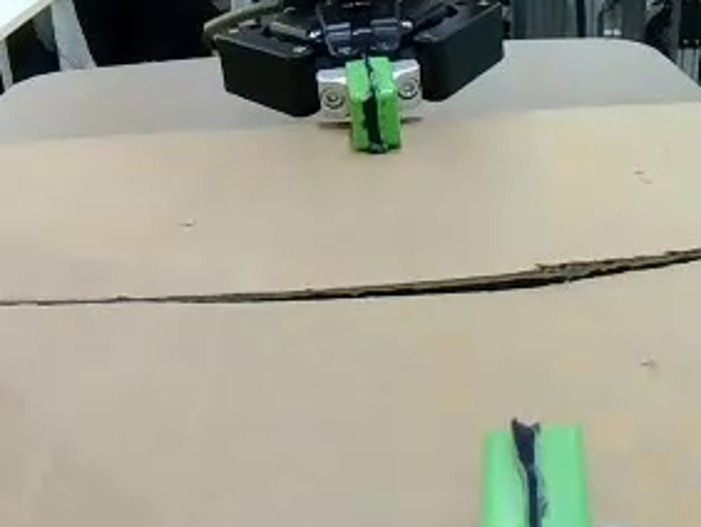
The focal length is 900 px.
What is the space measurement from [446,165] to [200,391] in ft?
0.44

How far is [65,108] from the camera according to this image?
0.71m

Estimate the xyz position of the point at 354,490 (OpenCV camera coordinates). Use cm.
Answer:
(0.0, 4.5, 17.3)

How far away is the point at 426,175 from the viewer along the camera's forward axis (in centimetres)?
29.8

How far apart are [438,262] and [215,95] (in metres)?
0.49

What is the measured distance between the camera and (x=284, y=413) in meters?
0.20

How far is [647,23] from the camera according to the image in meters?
2.28

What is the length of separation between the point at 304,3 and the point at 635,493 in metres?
0.29

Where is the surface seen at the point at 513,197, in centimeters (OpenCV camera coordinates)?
(5.1, -2.1, 27.8)

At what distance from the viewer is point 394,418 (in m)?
0.19

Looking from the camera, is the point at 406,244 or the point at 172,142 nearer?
the point at 406,244

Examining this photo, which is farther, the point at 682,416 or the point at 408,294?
the point at 408,294

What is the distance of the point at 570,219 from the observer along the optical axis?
26.2 centimetres

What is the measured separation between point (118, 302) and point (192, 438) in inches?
2.51

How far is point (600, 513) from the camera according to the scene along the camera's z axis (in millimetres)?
161

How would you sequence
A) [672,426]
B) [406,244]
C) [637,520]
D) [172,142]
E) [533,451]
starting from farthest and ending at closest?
[172,142]
[406,244]
[672,426]
[637,520]
[533,451]

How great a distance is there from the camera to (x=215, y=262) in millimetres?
257

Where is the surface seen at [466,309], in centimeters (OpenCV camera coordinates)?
(2.9, 1.2, 22.6)

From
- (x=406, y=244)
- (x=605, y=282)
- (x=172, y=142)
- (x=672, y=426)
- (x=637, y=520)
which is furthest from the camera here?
(x=172, y=142)

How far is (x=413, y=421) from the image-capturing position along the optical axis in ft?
0.63

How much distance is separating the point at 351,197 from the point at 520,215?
0.06m

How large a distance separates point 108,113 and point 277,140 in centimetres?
40.7

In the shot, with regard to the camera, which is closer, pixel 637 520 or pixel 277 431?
pixel 637 520
